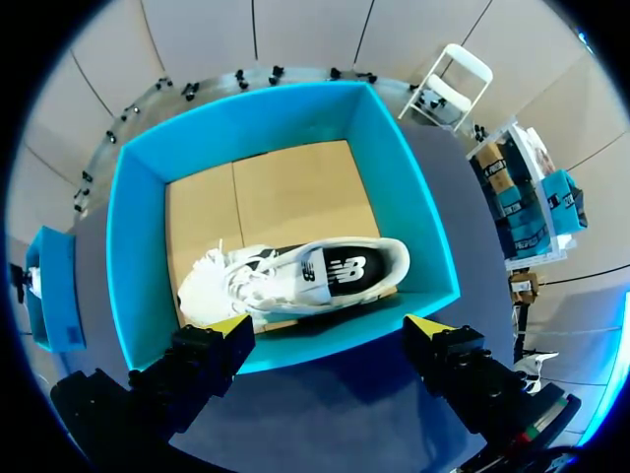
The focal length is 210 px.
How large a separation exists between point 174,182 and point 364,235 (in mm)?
352

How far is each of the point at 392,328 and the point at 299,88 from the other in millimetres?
293

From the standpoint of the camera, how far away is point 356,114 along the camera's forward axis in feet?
0.927

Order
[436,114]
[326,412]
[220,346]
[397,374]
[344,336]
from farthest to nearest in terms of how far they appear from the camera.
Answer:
[436,114] → [397,374] → [326,412] → [344,336] → [220,346]

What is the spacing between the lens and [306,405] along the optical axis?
0.255 meters

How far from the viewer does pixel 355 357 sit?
0.283 metres

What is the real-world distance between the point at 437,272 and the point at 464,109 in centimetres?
157.6

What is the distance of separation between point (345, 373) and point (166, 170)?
44.3 centimetres

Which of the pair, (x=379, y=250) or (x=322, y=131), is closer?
(x=379, y=250)

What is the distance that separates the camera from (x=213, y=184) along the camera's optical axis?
0.302m

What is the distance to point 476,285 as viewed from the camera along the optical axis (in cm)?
34.0

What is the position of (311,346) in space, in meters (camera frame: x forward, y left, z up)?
(0.162, 0.015, -0.089)

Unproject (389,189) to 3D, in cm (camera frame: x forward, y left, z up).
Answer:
(26.6, -8.2, 7.1)

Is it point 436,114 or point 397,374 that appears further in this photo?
point 436,114

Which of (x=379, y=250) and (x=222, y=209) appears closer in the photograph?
(x=379, y=250)

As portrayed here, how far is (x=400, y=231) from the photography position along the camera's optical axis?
26.5 centimetres

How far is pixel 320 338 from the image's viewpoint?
0.598 ft

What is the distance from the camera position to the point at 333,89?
226mm

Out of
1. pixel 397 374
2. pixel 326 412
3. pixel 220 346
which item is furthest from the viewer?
pixel 397 374

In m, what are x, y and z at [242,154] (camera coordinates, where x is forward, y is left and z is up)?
(0.307, 0.146, 0.149)

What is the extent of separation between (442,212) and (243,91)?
71.19 inches

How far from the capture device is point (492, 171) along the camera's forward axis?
35.12 inches

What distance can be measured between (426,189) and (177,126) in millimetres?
323
